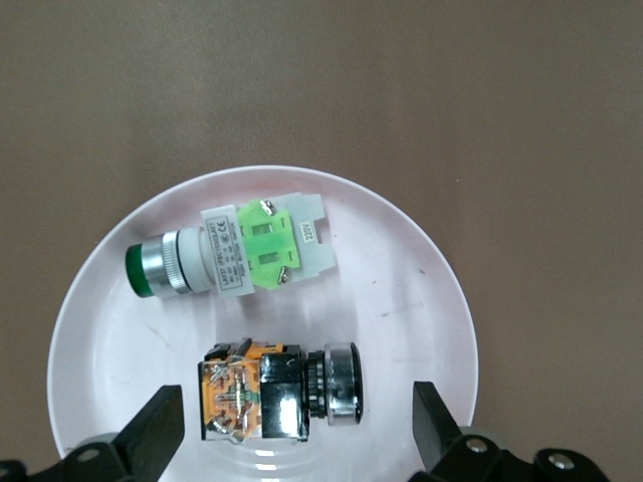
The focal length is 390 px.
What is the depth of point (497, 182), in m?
0.190
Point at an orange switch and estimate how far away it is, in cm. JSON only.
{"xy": [270, 392], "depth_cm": 15.9}
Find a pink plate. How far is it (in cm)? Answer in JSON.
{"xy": [431, 290], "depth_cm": 18.5}
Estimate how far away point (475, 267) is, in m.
0.190
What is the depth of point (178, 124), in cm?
17.8
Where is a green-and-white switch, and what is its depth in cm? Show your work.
Position in the image: (236, 256)
Opposite edges: (126, 272), (316, 233)
Apparent size = √((316 - 126)² + (272 - 233)²) = 194 px
Actual size ≈ 7.8 cm
Depth = focal length · actual size / apparent size = 390 · 7.8 / 194 = 15.7 cm
